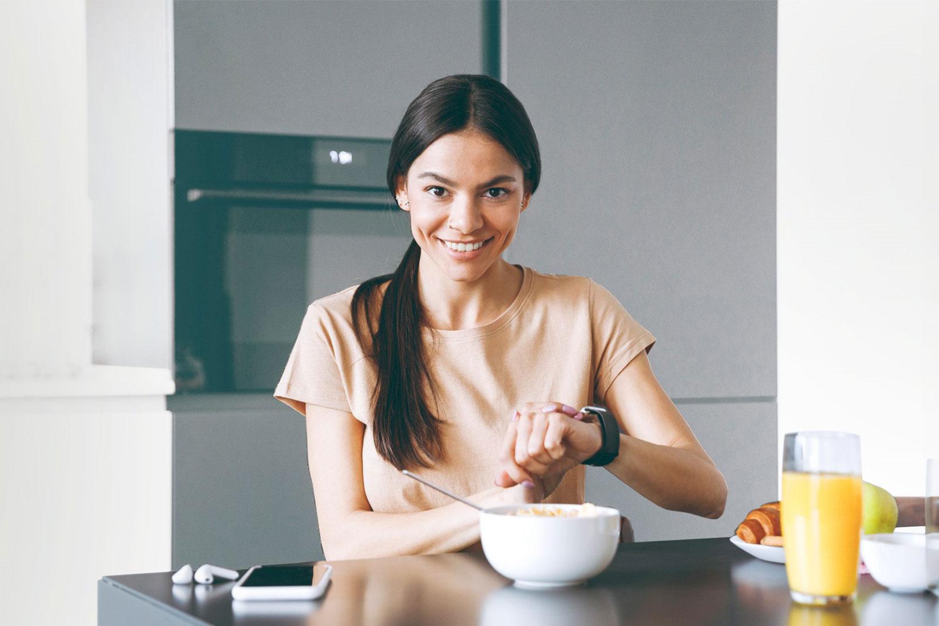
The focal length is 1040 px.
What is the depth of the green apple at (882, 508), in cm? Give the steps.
Edge pixels: (869, 482), (869, 534)
Physical size ≈ 5.5 cm
Size in the image = 534 − 482 = 52 px
Depth = focal length × physical size ÷ size in the image = 1040 × 5.5 ÷ 52 = 110.0 cm
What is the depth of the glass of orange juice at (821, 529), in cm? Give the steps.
Edge pixels: (821, 431), (821, 605)
Physical size ≈ 14.9 cm
Size in the image = 605 − 431 = 174 px
Depth = focal length × physical size ÷ size in the image = 1040 × 14.9 ÷ 174 = 89.1 cm
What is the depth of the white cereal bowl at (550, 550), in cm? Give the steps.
Edge pixels: (480, 541), (619, 541)
Physical size ≈ 12.5 cm
Size in the image = 619 − 480 = 139 px
Depth = focal length × physical size ÷ size in the image = 1040 × 12.5 ÷ 139 = 93.5 cm
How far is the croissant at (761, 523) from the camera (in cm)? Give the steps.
Edge pixels: (735, 531), (781, 531)
Physical size ≈ 5.0 cm
Size in the image = 781 − 735 = 46 px
Depth = focal length × physical size ÷ size in the image = 1040 × 5.0 ÷ 46 = 113.0 cm
